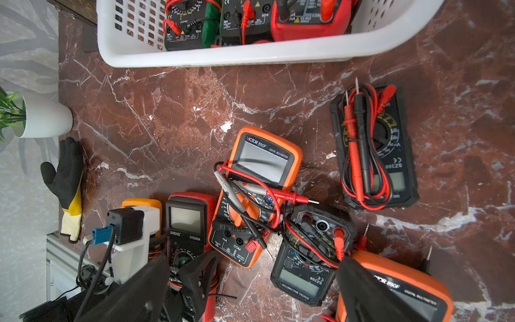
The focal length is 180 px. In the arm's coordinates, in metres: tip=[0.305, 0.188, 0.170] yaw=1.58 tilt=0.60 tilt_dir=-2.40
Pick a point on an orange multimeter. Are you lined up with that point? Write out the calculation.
Orange multimeter: pixel (265, 157)
Going straight down, the gripper lands at: (295, 208)
Gap right in the image ≈ -0.035 m
Gap up in the image ≈ 0.051 m
Image right, in the arm's axes = (cos(yaw), sin(yaw)) = (cos(1.58), sin(1.58)) = (-0.009, 1.000)
Image up, in the arm's axes = (-sin(yaw), cos(yaw)) = (-1.000, -0.009)
Move = gap right × image right + gap up × image up = -0.035 × (-0.009, 1.000) + 0.051 × (-1.000, -0.009) = (-0.051, -0.035) m
New position = tip + move = (0.305, 0.188) + (-0.051, -0.035) = (0.254, 0.153) m
Length of the move = √((-0.051)² + (-0.035)²) = 0.062 m
Lined up (within 0.02 m)? 0.062 ≥ 0.02, so no
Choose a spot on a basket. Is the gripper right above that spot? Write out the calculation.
Basket: pixel (390, 24)
Going straight down, the gripper lands at: (295, 208)
Gap right in the image ≈ 0.069 m
Gap up in the image ≈ 0.131 m
Image right, in the arm's axes = (cos(yaw), sin(yaw)) = (cos(1.58), sin(1.58)) = (-0.009, 1.000)
Image up, in the arm's axes = (-sin(yaw), cos(yaw)) = (-1.000, -0.009)
Move = gap right × image right + gap up × image up = 0.069 × (-0.009, 1.000) + 0.131 × (-1.000, -0.009) = (-0.132, 0.068) m
New position = tip + move = (0.305, 0.188) + (-0.132, 0.068) = (0.173, 0.256) m
Length of the move = √((-0.132)² + 0.068²) = 0.148 m
Lined up (within 0.02 m)? 0.148 ≥ 0.02, so no
